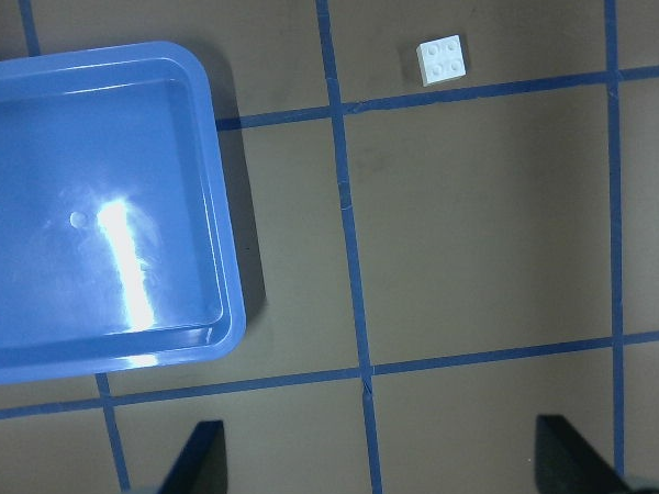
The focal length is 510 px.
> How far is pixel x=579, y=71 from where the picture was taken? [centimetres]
The depth is 43 centimetres.
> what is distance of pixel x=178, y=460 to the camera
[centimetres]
I'd estimate 12 centimetres.
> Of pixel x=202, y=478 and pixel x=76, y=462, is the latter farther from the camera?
yes
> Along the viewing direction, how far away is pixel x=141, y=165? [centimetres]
That's 44 centimetres.
